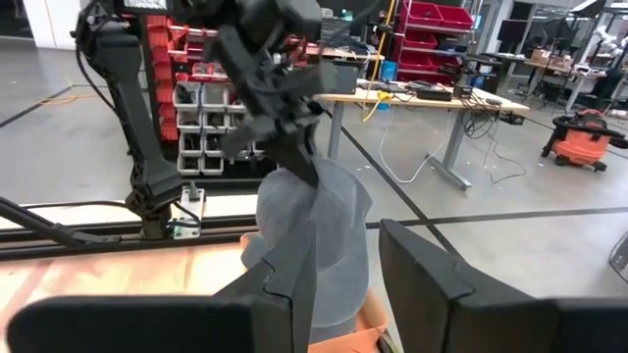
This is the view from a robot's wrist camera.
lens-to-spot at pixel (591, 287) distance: 1.92m
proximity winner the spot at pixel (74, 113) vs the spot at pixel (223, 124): the spot at pixel (223, 124)
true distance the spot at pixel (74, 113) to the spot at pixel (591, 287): 4.81m
